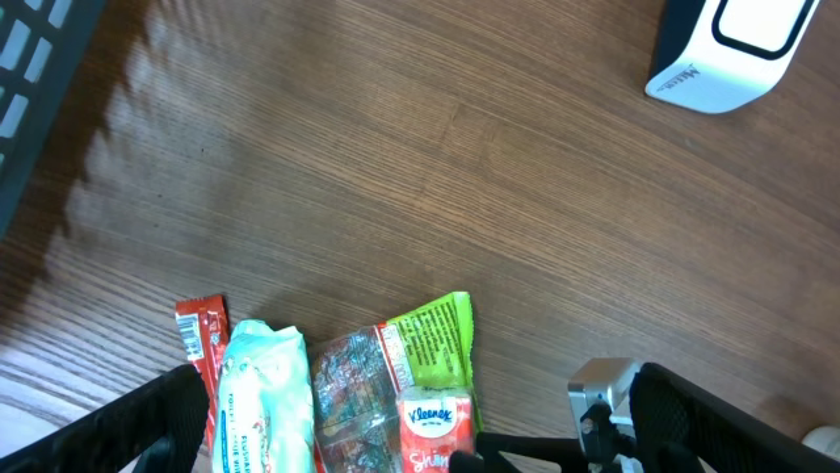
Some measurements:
Should the jaws be shifted right to match up with the white barcode scanner? Return a boolean. -> true
Distance from the jaw tips to the white barcode scanner along the approach axis, in centimetres? Just the number. -> 28.4
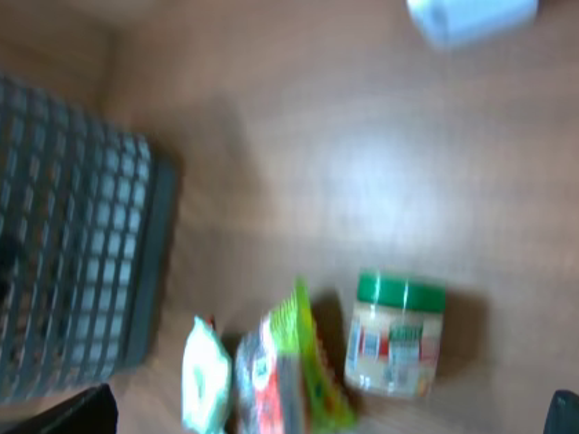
Should the jaws be shifted right to match up with the green lid? Return a boolean. -> true
Distance from the jaw tips to the green lid along the approach axis, in centimetres? Just the number. -> 19.9
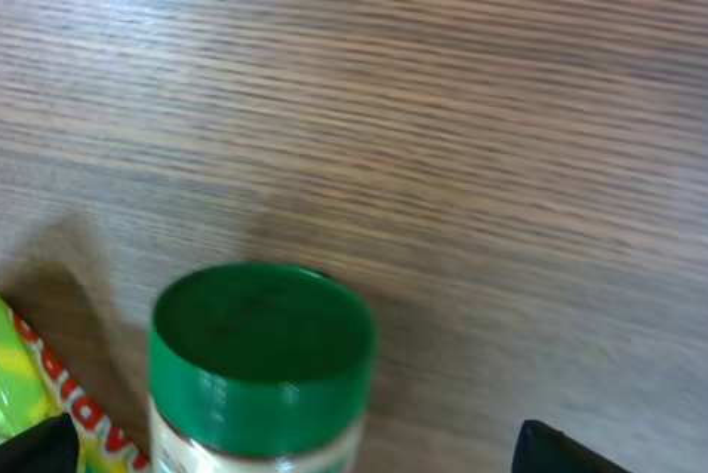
Distance from the jaw tips to the green lid along the approach axis, in centimetres? Just the number. -> 3.9
